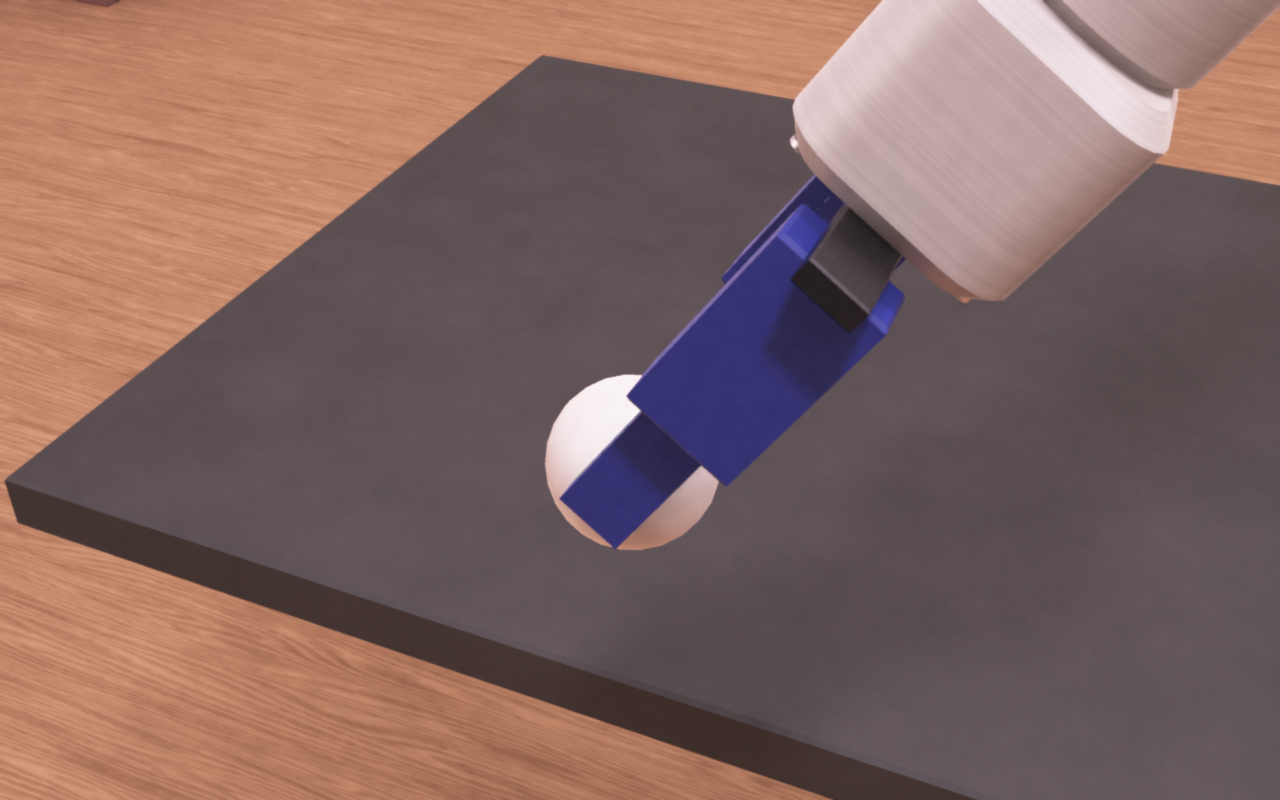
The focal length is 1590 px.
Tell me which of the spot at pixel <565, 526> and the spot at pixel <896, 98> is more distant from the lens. the spot at pixel <565, 526>
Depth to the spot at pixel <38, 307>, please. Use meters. 2.161 meters
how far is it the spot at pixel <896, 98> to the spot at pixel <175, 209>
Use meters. 2.246 meters
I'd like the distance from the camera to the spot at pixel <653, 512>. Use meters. 0.346 meters
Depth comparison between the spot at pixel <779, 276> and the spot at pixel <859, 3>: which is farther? the spot at pixel <859, 3>
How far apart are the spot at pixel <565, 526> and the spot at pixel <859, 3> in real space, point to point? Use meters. 2.475 meters
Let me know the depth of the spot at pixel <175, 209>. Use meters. 2.383 meters
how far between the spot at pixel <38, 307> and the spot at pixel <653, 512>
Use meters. 1.997 meters
